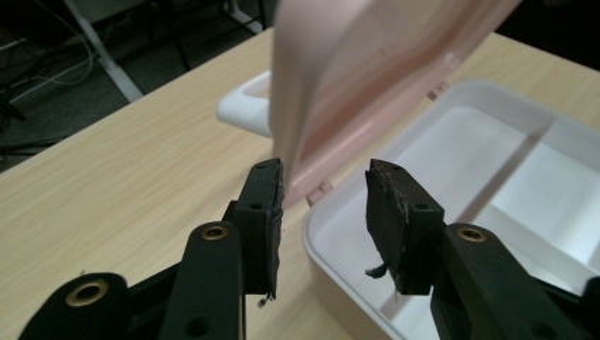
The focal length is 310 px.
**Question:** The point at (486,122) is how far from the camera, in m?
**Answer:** About 0.276 m

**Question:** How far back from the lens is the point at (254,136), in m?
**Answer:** About 0.419 m

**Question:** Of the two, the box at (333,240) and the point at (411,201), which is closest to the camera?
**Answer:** The point at (411,201)

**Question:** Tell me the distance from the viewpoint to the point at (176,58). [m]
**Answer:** About 1.637 m

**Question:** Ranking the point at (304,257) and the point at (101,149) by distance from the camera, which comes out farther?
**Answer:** The point at (101,149)

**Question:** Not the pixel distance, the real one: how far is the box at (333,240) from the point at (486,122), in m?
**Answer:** About 0.181 m

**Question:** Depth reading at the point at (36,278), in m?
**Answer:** About 0.320 m

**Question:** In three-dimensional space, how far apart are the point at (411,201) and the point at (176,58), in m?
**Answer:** About 1.810 m

